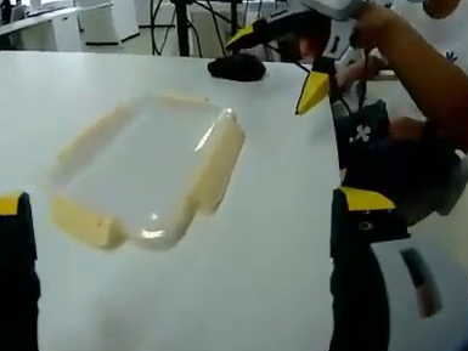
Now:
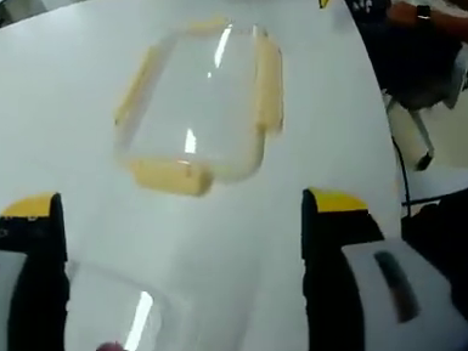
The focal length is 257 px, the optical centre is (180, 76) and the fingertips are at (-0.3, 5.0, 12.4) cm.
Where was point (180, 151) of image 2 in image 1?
[107, 202]
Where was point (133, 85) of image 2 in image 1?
[87, 130]
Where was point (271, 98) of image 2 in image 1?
[215, 177]
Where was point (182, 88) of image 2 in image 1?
[135, 146]
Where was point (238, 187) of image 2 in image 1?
[151, 253]
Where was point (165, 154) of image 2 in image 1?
[91, 201]
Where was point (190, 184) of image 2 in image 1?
[100, 234]
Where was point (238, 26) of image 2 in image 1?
[211, 104]
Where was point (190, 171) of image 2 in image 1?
[101, 221]
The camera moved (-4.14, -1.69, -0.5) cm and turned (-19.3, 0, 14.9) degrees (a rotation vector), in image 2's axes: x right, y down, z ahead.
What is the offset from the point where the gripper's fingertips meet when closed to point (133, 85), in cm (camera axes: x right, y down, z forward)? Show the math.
Match in image 1: (87, 130)
Lens distortion: small
Without the rotation = (87, 130) rotated by (19.3, 0, -14.9) degrees = (95, 65)
Shift in x = 95 - 133 = -38 px
Pixels from centre = 95 - 180 = -85 px
Depth = (focal length * move right - pixels from centre * move ahead) / shift = (257 * (-4.14) - (-85) * (-0.5)) / (-38) = (-1063.98 - 42.5) / (-38) = -1106.48 / (-38) = 29.1 cm
Right of the camera = (x - centre x) * depth / focal length = (133 - 180) * 29.1 / 257 = -5.3 cm
Down from the camera = (y - centre y) * depth / focal length = (85 - 76) * 29.1 / 257 = 1.0 cm
Offset = (right, down, depth) - fingertips = (-5.3, 1.0, 29.1) - (-0.3, 5.0, 12.4) = (-5.0, -4.0, 16.7) cm
Between the fingers? no
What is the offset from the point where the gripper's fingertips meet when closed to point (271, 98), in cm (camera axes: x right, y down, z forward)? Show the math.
Match in image 1: (215, 177)
Lens distortion: small
Without the rotation = (215, 177) rotated by (19.3, 0, -14.9) degrees = (225, 75)
Shift in x = 225 - 271 = -46 px
Pixels from centre = 225 - 180 = 45 px
Depth = (focal length * move right - pixels from centre * move ahead) / shift = (257 * (-4.14) - 45 * (-0.5)) / (-46) = (-1063.98 - (-22.5)) / (-46) = -1041.48 / (-46) = 22.6 cm
Right of the camera ≈ 8.4 cm
Down from the camera ≈ 2.1 cm
Offset = (right, down, depth) - fingertips = (8.4, 2.1, 22.6) - (-0.3, 5.0, 12.4) = (8.7, -2.9, 10.2) cm
Between the fingers? no
